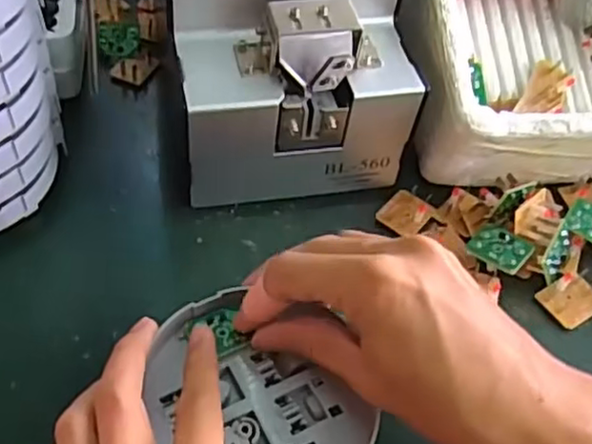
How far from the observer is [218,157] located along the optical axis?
344 mm

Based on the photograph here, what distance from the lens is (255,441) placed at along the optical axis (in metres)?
0.28

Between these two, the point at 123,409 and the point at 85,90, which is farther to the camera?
the point at 85,90

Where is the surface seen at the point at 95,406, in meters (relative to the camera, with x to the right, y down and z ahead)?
(-0.078, 0.072, 0.257)

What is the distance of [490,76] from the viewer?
1.387 ft

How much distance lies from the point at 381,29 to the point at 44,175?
0.654ft

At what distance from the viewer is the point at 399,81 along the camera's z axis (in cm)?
34.2

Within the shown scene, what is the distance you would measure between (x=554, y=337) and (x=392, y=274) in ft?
0.47

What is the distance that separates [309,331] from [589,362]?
154 mm

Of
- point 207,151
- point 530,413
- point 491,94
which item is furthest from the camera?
point 491,94

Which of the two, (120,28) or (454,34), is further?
(120,28)

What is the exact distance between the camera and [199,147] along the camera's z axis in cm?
33.4

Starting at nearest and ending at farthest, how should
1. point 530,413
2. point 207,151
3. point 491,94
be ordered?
point 530,413
point 207,151
point 491,94

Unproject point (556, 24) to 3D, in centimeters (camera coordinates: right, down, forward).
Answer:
(16.8, -12.8, 44.1)

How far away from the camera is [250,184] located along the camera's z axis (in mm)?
365

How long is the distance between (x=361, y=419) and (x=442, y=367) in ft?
0.21

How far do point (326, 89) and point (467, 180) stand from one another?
11.1cm

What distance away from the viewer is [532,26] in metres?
0.44

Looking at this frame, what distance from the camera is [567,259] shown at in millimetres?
371

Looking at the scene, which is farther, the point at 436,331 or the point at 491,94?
the point at 491,94

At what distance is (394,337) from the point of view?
9.78 inches

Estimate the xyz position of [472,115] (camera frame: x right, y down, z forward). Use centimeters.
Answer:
(8.8, -5.3, 33.9)

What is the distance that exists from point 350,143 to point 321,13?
7.0cm
